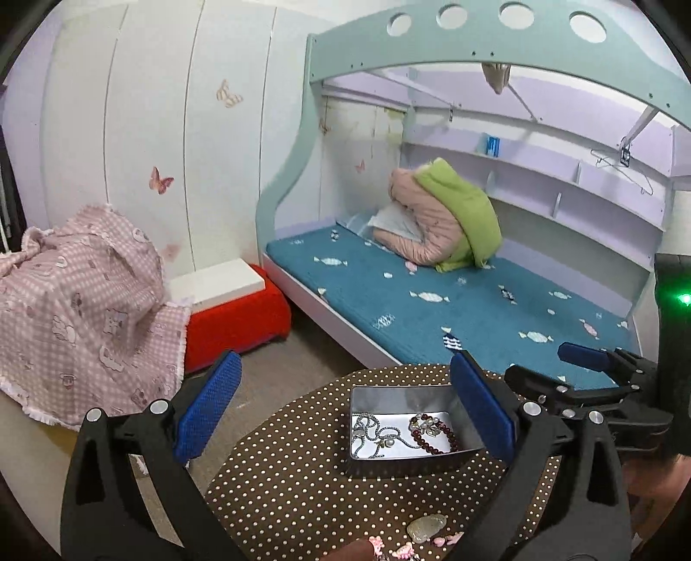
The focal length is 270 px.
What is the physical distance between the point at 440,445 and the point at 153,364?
0.938 metres

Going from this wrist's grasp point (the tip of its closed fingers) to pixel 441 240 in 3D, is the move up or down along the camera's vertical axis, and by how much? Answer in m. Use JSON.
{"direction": "up", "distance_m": 0.219}

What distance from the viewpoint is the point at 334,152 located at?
148.9cm

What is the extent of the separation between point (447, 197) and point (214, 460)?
1590 millimetres

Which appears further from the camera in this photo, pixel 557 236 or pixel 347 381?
pixel 557 236

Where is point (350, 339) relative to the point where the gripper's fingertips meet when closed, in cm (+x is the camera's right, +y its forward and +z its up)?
(1.9, 85.0, -19.6)

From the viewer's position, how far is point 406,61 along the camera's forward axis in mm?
706

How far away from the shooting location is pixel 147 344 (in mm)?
795

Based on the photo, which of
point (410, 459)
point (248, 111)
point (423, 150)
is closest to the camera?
point (410, 459)

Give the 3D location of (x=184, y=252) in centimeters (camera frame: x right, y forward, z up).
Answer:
(-81.4, 115.4, 13.0)

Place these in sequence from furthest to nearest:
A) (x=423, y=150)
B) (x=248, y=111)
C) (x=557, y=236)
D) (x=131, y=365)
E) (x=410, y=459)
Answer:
(x=423, y=150) > (x=557, y=236) > (x=248, y=111) > (x=131, y=365) > (x=410, y=459)

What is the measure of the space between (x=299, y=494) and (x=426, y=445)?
0.164 metres

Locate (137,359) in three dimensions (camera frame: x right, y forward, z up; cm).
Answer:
(-71.2, 66.4, -27.8)

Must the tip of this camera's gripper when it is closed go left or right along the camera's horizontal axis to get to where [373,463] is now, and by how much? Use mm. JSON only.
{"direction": "right", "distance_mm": 27}

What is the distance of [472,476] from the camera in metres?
0.228

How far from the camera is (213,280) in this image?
1162 mm

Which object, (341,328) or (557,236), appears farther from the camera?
(557,236)

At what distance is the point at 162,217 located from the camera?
1.007 m

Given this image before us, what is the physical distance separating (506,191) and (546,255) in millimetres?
468

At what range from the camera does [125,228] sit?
2.337ft

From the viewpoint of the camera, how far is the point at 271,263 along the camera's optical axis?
1.380 metres

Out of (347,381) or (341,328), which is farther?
(341,328)

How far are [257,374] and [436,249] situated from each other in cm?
107.4

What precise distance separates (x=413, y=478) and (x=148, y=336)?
104.1 cm

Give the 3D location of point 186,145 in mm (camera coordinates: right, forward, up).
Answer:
(-730, 940, 608)

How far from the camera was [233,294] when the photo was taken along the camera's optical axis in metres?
1.110

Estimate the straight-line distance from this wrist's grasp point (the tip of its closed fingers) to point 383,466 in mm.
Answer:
180
